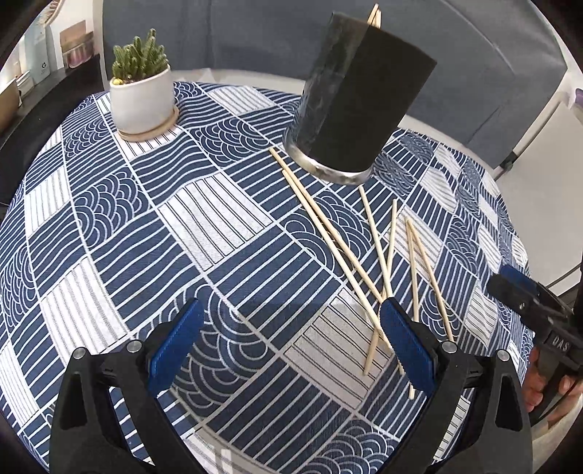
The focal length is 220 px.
The actual distance between pixel x=266, y=195 and pixel x=414, y=164 is close to 27 cm.
Pixel x=266, y=195 appears at a camera distance of 20 cm.
Pixel x=414, y=164 sits 32 cm from the camera.
